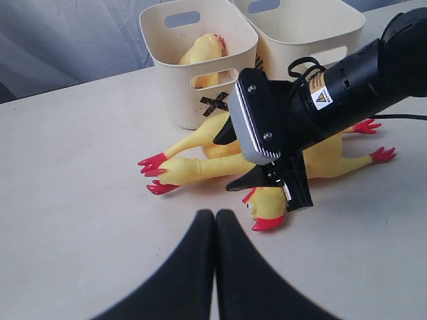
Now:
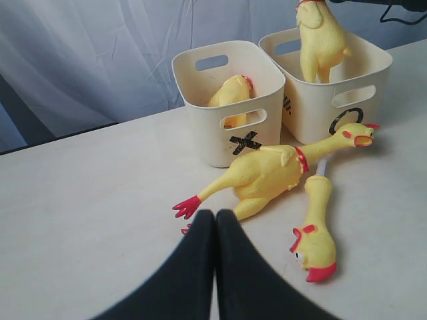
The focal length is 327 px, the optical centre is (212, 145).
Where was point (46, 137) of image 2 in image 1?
[6, 97]
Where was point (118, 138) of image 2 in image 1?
[83, 98]
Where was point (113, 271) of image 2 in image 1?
[80, 232]
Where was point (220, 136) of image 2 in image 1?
[190, 96]
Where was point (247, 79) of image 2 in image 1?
[219, 38]
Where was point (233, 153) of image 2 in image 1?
[204, 114]
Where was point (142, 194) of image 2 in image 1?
[109, 156]
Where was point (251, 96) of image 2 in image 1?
[223, 55]
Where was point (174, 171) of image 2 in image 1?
[143, 133]
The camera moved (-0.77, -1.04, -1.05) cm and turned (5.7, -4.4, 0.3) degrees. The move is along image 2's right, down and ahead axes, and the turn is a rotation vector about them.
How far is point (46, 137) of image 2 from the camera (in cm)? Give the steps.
Match in image 1: (6, 97)
Lens distortion: small
Without the rotation = (6, 97) rotated by (-5.7, 4.4, -0.3) degrees = (41, 132)
Disparity in x = 41 - 46 = -5 px, too small to triangulate
Depth ≈ 105.5 cm
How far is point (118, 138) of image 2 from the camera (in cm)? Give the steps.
Match in image 1: (83, 98)
Lens distortion: small
Without the rotation = (83, 98) rotated by (-5.7, 4.4, -0.3) degrees = (112, 132)
Disparity in x = 112 - 118 = -6 px, too small to triangulate
Depth ≈ 73.1 cm
